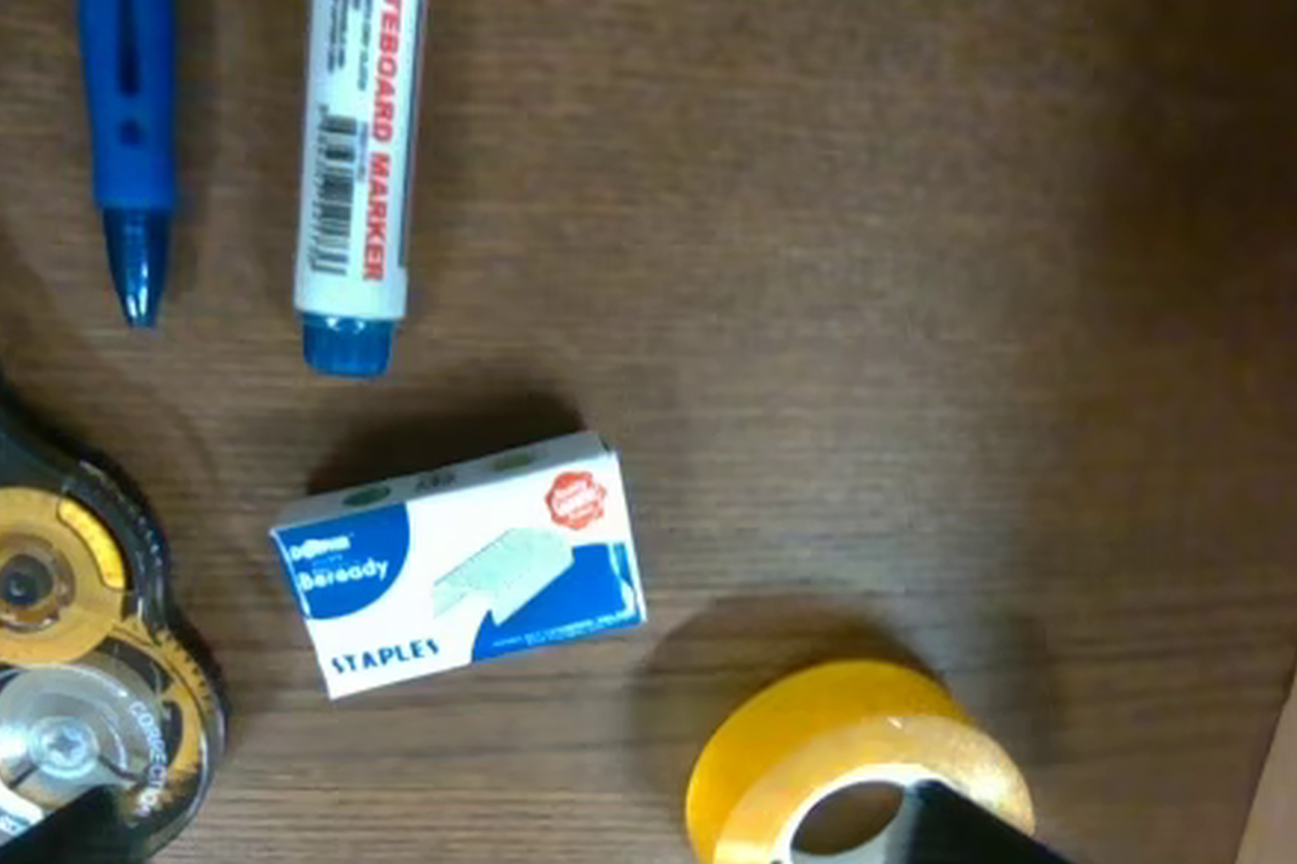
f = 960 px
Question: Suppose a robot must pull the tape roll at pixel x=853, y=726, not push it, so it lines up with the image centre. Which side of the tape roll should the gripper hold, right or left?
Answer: Left

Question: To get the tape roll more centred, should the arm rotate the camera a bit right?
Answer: Yes

